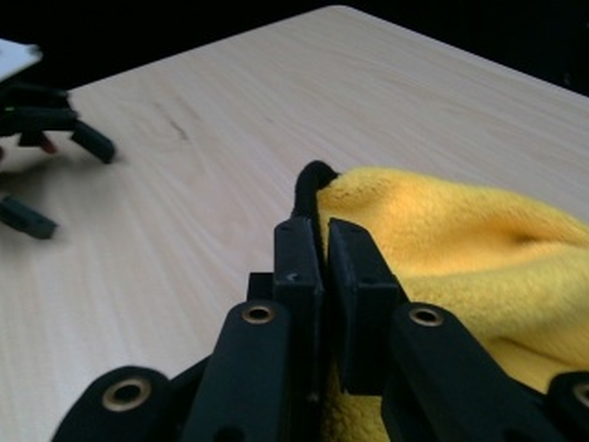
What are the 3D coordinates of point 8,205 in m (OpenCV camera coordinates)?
(-0.205, -0.011, 0.276)

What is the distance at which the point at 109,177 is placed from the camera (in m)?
0.352

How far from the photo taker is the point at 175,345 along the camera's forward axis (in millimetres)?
234

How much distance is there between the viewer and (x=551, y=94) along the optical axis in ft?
1.306

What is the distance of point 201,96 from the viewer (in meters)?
0.443

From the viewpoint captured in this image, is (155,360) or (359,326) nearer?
(359,326)

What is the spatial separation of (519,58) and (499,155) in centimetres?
141.1

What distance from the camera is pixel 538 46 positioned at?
141.7 cm

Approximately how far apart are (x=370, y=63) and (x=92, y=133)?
0.313 metres

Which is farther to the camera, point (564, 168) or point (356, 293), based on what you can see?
point (564, 168)

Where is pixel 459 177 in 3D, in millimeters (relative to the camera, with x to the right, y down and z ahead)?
(130, -34, 321)

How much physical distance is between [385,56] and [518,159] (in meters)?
0.220

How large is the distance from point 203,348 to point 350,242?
6.75 inches

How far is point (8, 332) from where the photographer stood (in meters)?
0.246

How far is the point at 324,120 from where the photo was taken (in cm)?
39.2

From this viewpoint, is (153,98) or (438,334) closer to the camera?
(438,334)

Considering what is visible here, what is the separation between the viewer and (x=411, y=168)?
1.094ft
